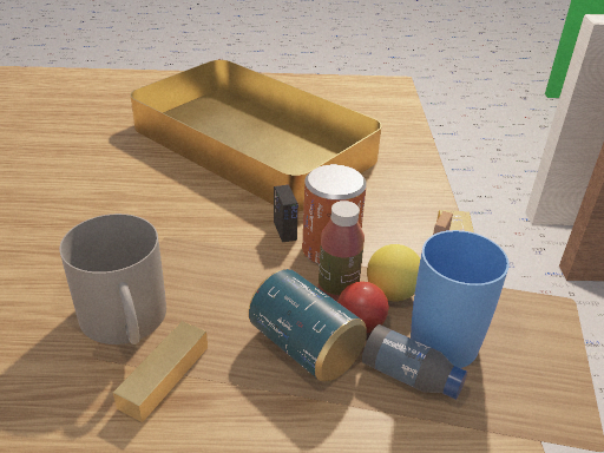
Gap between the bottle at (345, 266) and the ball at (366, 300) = 0.9cm
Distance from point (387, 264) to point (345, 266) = 4.8cm
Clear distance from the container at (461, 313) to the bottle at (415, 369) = 0.4cm
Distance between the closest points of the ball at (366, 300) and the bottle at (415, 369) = 0.6cm
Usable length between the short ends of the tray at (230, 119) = 37.1cm
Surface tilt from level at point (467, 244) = 90 degrees
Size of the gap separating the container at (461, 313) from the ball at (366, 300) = 2.6cm
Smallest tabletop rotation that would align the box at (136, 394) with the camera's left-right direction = 62 degrees
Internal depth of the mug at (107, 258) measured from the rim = 9.6cm
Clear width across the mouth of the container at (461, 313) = 8.1cm
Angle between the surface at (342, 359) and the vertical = 0 degrees
